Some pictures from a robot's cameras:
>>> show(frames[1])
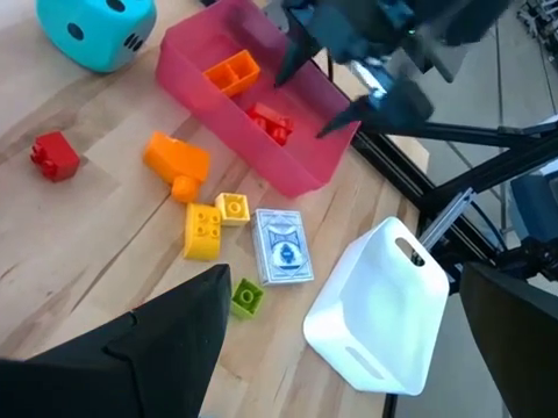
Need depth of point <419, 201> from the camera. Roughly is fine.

roughly 68 centimetres

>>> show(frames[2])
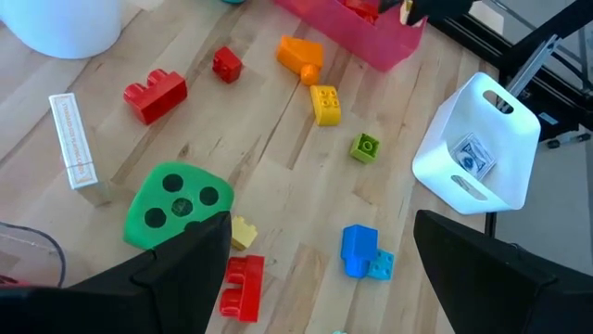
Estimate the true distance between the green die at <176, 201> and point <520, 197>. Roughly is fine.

roughly 43 centimetres

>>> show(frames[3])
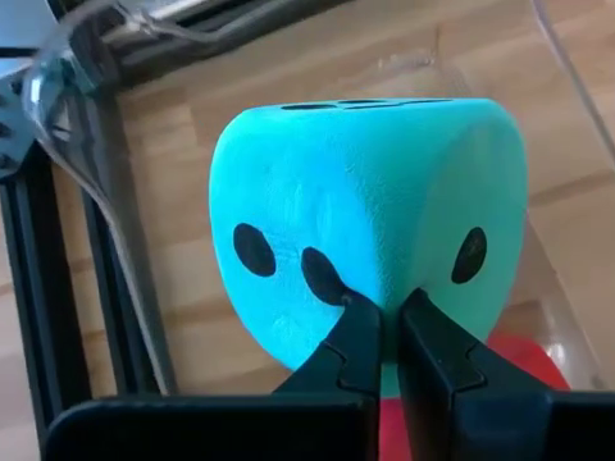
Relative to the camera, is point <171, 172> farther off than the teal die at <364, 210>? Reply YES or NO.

YES

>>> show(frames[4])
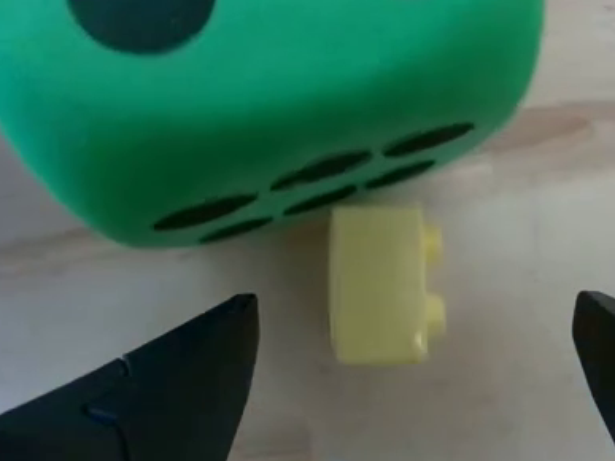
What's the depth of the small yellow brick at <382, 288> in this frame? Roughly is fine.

roughly 11 centimetres

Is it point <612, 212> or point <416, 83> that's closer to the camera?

point <416, 83>

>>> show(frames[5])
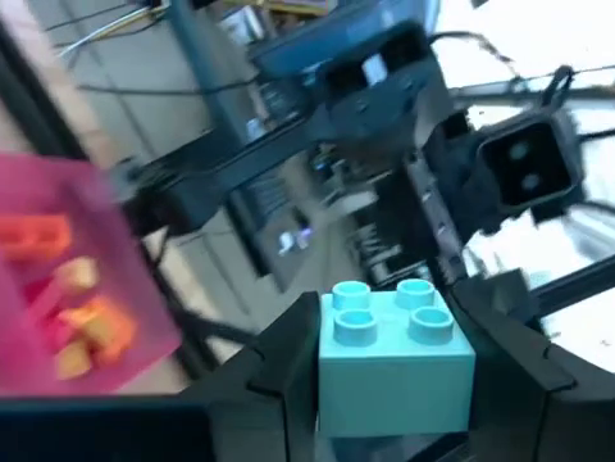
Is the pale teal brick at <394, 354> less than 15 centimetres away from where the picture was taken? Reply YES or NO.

YES

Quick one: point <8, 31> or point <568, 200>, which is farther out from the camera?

point <8, 31>

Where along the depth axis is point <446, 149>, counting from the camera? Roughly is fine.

roughly 23 centimetres

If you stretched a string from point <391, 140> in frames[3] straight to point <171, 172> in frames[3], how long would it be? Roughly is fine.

roughly 20 centimetres

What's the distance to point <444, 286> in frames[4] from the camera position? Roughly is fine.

roughly 14 centimetres

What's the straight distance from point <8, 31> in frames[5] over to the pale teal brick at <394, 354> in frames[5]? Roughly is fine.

roughly 71 centimetres

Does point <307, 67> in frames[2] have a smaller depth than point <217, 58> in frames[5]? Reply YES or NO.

YES

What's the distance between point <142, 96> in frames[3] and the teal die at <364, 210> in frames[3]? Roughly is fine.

roughly 22 centimetres

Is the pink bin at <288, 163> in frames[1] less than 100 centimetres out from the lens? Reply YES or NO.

YES

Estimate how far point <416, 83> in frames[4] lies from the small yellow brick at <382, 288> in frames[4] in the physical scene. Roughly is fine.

roughly 5 centimetres

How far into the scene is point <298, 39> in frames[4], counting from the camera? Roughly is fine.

roughly 6 centimetres

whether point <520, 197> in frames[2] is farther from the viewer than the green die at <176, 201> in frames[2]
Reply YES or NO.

YES

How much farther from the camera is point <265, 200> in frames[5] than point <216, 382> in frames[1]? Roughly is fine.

78 centimetres

